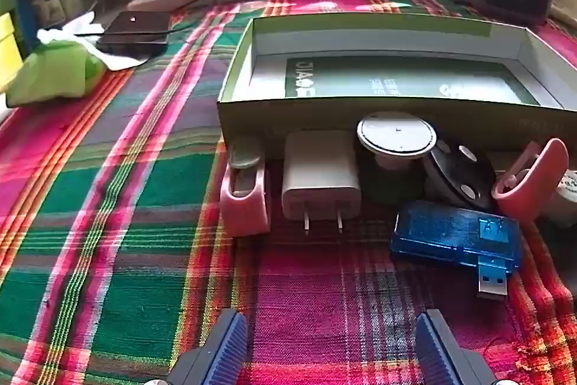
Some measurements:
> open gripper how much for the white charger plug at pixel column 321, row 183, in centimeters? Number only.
3.1
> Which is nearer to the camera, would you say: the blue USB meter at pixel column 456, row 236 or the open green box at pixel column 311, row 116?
blue USB meter
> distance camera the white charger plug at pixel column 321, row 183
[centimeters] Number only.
14.7
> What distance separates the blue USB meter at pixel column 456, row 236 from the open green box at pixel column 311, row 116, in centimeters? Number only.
8.5
